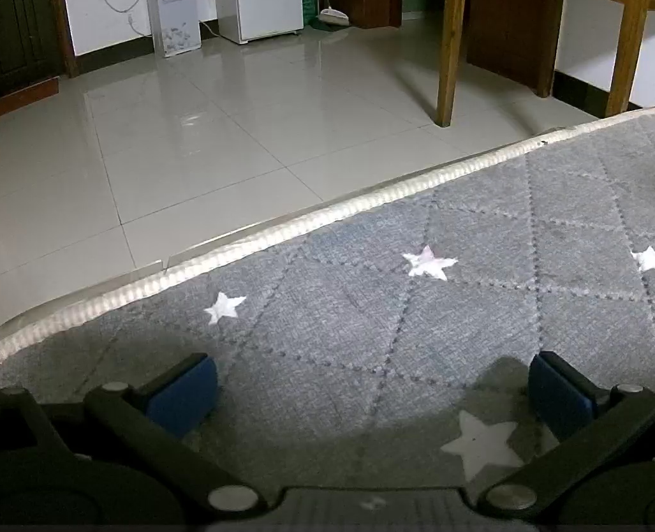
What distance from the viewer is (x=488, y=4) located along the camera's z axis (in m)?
2.269

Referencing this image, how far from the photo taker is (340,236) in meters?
0.216

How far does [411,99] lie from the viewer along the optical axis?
212.1 centimetres

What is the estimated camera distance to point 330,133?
1.854 m

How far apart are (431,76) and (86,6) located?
239.4cm

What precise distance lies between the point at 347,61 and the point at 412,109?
0.825m

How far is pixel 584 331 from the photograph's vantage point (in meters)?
0.161

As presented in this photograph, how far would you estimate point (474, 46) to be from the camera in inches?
98.89

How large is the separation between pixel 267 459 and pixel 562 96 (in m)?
2.495

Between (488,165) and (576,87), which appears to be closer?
(488,165)

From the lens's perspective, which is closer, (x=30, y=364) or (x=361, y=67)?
(x=30, y=364)

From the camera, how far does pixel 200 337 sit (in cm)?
17.3

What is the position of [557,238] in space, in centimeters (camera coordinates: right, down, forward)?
(10.8, -1.2, 20.5)

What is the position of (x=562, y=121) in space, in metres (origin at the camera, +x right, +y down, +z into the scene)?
(1.076, -0.667, 1.937)

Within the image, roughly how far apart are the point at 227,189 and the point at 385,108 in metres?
0.888

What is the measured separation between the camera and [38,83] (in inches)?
107.04

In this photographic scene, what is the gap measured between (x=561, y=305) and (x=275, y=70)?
263.8cm

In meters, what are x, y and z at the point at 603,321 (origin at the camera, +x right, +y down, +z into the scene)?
(0.107, 0.023, 0.164)

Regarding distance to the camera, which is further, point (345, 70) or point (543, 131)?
point (345, 70)

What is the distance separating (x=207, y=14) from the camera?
3.098 metres

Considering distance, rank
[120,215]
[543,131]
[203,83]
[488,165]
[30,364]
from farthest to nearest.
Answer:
1. [203,83]
2. [543,131]
3. [120,215]
4. [488,165]
5. [30,364]

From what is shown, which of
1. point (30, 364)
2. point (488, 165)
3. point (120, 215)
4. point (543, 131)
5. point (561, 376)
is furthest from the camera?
point (543, 131)

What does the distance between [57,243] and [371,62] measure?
78.39 inches
